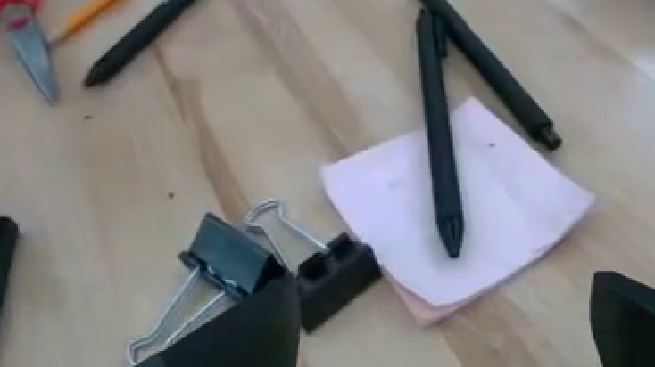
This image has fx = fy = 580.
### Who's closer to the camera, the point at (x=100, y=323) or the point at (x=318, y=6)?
point at (x=100, y=323)

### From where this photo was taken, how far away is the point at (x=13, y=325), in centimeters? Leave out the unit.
20.7

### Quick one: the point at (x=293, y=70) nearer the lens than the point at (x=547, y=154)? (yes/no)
No.

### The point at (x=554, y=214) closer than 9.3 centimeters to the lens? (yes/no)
No.

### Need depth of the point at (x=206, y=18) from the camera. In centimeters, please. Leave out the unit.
31.5

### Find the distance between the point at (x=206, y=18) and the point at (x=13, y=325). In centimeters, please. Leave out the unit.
17.9

